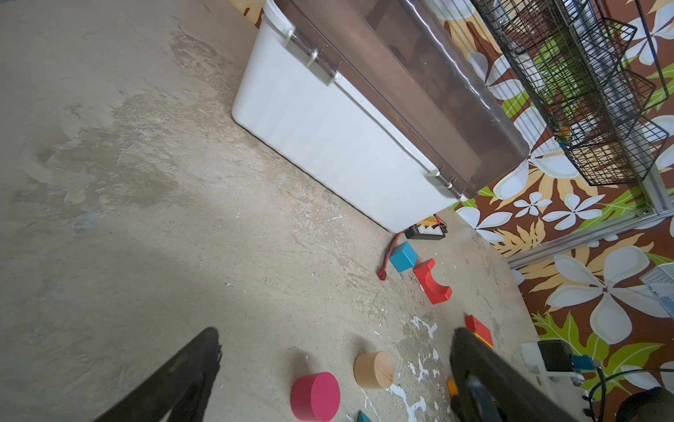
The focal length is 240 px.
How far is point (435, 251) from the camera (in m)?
0.51
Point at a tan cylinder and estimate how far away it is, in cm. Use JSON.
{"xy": [373, 366], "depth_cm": 23.0}
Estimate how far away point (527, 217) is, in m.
0.75
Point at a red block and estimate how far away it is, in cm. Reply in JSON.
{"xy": [438, 292], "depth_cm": 39.2}
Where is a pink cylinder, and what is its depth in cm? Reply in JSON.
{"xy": [314, 394], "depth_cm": 18.1}
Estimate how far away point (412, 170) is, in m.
0.31
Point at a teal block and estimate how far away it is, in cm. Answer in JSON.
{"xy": [403, 255], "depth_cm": 36.4}
